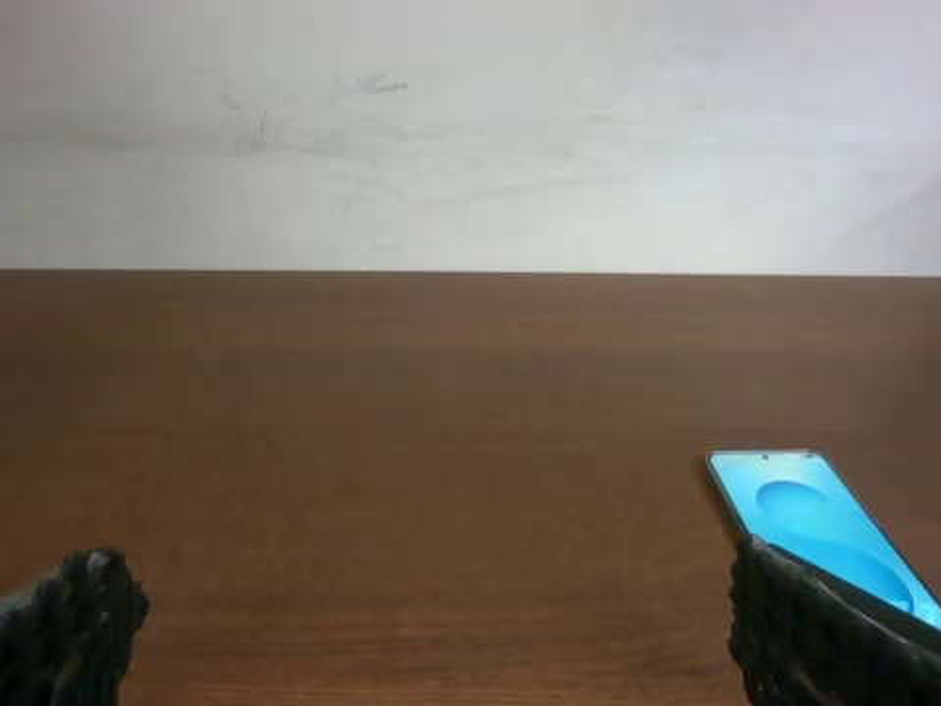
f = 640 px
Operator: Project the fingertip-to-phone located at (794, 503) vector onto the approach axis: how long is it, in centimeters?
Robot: 20
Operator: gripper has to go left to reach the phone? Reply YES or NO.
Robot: NO.
